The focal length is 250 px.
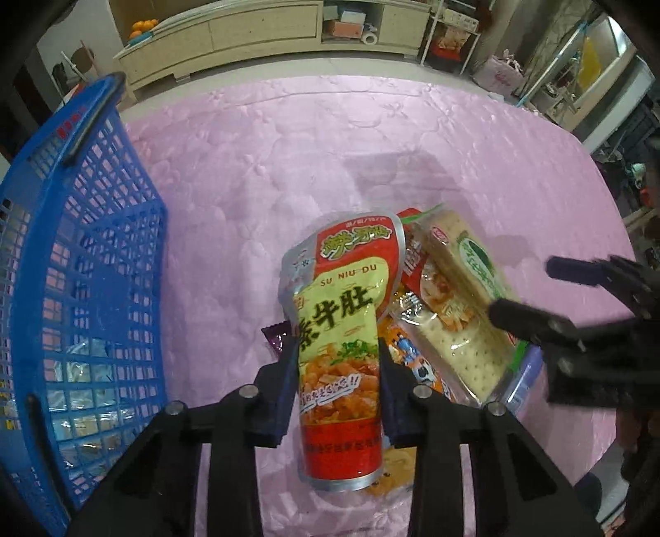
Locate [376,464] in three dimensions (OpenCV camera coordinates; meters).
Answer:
(0.017, 0.074, 0.079)

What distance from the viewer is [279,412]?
6.9 cm

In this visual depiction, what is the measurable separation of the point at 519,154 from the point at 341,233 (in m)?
0.26

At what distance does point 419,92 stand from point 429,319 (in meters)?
0.26

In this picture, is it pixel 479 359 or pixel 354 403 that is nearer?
pixel 354 403

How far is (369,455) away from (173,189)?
0.23 metres

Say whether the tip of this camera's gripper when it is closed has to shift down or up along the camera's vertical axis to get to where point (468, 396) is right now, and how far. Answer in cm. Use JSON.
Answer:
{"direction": "down", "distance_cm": 4.4}

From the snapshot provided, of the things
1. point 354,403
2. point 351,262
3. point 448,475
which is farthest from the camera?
point 351,262

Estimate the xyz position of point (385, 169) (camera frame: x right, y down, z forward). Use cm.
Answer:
(4.1, -8.8, 18.8)

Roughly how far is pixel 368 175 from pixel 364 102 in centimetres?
10.4

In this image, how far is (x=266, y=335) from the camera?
5.70 inches

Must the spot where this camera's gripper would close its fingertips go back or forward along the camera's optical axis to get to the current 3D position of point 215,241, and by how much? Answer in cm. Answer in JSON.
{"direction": "forward", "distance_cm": 3.0}

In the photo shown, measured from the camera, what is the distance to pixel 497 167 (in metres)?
0.20

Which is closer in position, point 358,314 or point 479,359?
point 358,314

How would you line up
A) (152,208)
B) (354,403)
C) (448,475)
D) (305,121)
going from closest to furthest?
(448,475), (354,403), (152,208), (305,121)

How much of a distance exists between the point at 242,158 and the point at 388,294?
0.550ft

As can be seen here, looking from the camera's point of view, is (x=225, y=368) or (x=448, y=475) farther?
(x=225, y=368)

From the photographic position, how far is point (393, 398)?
7.6cm

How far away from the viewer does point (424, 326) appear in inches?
5.79

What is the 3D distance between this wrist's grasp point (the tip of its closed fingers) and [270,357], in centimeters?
4.1

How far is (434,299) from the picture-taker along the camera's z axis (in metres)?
0.15

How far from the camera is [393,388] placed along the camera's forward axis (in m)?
0.08

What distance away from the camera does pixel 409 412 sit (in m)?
0.07

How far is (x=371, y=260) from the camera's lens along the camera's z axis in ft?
0.38

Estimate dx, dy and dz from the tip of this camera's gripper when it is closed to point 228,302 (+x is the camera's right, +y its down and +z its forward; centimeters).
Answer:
(-6.6, -2.0, 1.8)

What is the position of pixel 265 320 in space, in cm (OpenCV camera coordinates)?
(-4.1, 2.5, 14.8)

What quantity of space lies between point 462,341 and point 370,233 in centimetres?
9.2
